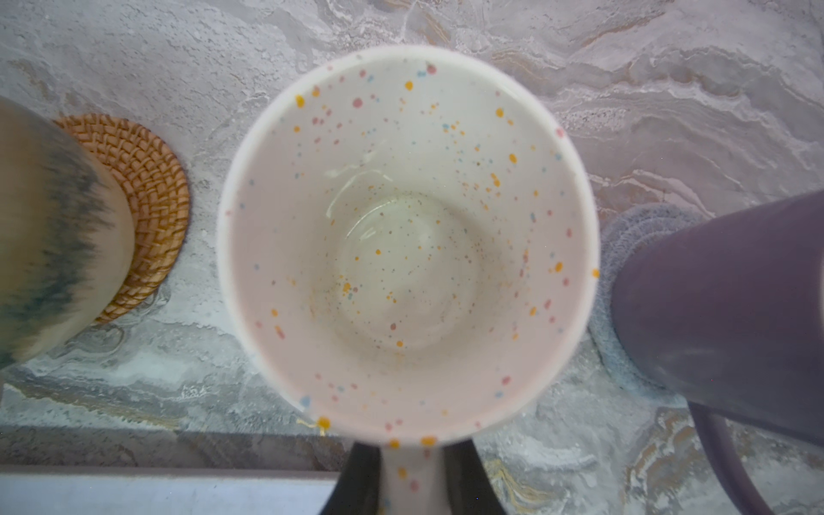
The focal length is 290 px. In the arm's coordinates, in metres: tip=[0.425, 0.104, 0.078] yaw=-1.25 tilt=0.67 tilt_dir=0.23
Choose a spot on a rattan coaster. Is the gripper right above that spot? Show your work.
Rattan coaster: pixel (147, 170)
Spot straight below the gripper: (405, 378)
Offset right in the image ≈ -0.144 m
Offset up in the image ≈ 0.103 m
Image right, in the arm's axes = (cos(yaw), sin(yaw)) = (cos(-1.25), sin(-1.25)) = (0.315, -0.949)
Image up, in the arm's axes = (-sin(yaw), cos(yaw)) = (0.949, 0.315)
Move = offset right × image right + offset up × image up = -0.144 × (0.315, -0.949) + 0.103 × (0.949, 0.315) = (0.052, 0.169) m
New position = tip + move = (0.425, 0.104) + (0.052, 0.169) = (0.477, 0.273) m
Length of the move = √(0.052² + 0.169²) = 0.177 m
Lined up (within 0.02 m)? 0.177 ≥ 0.02, so no
